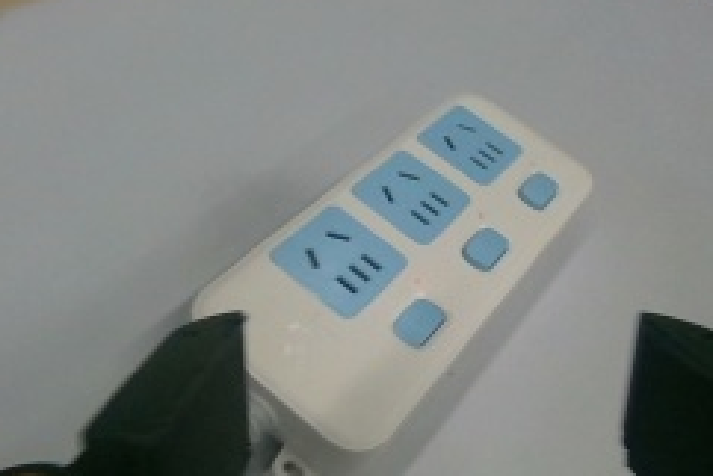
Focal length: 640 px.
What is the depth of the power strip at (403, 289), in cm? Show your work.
Real span ≈ 7.3 cm
Endpoints: (328, 194), (458, 359)
Apparent span = √((458 - 328)² + (359 - 194)²) = 210 px
Distance from the camera = focal length × real span / apparent span = 640 × 7.3 / 210 = 22.2 cm
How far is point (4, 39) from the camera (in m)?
0.264
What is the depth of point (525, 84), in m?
0.335
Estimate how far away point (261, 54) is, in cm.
29.7
